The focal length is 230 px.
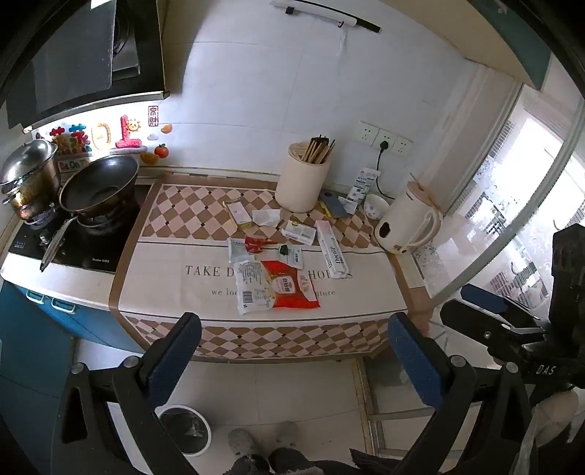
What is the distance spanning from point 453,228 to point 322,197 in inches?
21.74

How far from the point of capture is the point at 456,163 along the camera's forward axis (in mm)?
622

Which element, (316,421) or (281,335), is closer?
(281,335)

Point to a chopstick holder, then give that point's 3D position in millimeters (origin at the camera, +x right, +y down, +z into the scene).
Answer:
(301, 183), at (33, -211, 717)

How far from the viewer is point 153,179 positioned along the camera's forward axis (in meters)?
0.73

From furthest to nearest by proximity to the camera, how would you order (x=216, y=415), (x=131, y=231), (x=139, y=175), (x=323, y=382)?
(x=323, y=382) → (x=216, y=415) → (x=139, y=175) → (x=131, y=231)

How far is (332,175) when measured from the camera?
2.887ft

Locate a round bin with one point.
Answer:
(185,432)

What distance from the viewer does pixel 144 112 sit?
1.822 feet

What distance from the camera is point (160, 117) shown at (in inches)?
23.14

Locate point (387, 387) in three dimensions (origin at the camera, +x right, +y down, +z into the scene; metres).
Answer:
(0.551, 0.798, 1.019)

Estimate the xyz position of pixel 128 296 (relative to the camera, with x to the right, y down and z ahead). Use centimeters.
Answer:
(-41.1, 12.3, 45.0)

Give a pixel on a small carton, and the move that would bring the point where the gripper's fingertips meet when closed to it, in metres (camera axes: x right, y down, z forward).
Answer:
(299, 232), offset (0.027, -0.086, 0.604)

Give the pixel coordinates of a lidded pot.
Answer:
(30,175)

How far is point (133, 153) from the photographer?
2.173 feet

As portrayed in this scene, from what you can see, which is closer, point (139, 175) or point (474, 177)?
point (474, 177)

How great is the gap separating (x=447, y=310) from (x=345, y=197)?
866 mm

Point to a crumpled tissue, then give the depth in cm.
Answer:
(267, 216), 74.4 cm

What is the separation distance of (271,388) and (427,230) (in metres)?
1.07

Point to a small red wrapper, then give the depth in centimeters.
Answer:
[256, 243], 66.0 centimeters

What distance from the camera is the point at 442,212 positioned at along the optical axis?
0.75 metres

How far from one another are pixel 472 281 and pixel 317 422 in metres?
1.05

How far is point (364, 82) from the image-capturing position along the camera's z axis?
1.880 ft
